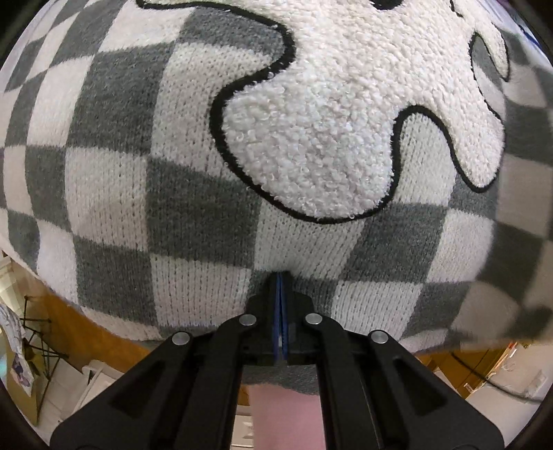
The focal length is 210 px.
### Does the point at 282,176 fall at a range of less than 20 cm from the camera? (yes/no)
yes

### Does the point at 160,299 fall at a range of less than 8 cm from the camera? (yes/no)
no

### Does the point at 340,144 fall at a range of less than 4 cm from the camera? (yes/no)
no

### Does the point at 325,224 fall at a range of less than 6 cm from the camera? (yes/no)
no

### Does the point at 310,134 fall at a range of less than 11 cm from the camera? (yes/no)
yes

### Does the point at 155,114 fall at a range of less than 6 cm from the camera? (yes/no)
no

